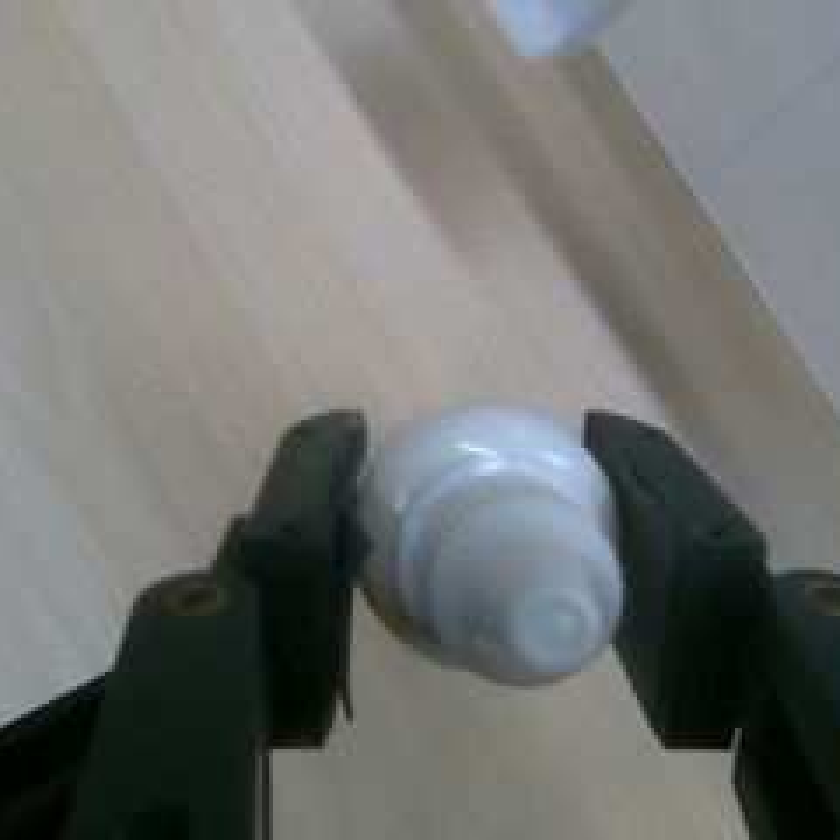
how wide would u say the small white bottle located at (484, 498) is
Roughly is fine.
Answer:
27 millimetres
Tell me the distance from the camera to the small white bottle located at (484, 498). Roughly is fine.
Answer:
75 millimetres
